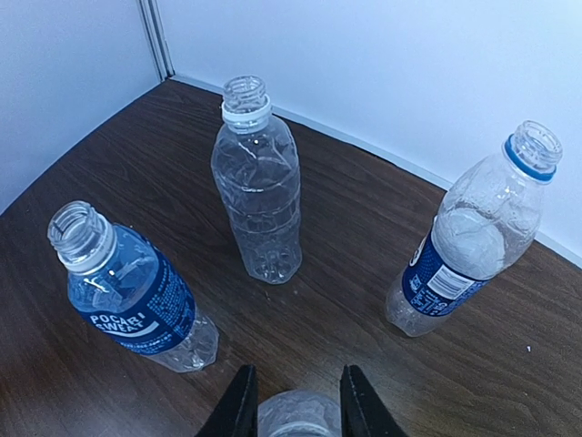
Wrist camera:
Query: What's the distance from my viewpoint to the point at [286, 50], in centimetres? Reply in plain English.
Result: Around 43.0 cm.
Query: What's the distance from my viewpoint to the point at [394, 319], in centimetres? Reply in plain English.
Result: Around 27.1 cm.
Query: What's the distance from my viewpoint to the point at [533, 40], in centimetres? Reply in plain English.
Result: Around 22.0 cm.
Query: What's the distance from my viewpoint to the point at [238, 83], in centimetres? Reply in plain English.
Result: Around 17.9 cm.
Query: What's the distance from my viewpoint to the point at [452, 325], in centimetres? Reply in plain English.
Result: Around 28.7 cm.
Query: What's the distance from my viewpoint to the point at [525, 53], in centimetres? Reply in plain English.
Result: Around 23.6 cm.
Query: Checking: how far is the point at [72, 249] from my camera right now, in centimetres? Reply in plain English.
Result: The camera is 11.2 cm from the point at [72, 249].
